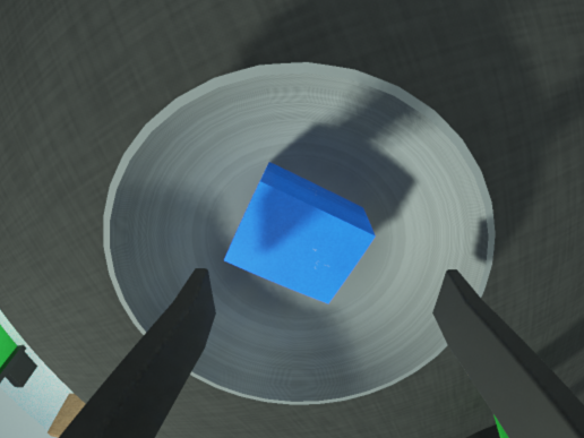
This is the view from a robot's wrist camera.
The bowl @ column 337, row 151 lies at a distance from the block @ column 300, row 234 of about 35 mm.
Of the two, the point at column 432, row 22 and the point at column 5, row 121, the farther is the point at column 5, row 121.
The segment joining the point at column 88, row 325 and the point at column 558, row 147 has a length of 301 mm.
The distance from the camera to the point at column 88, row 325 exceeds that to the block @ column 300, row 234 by 70 mm.
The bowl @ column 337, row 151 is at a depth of 115 mm.
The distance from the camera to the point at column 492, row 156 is 119 mm.
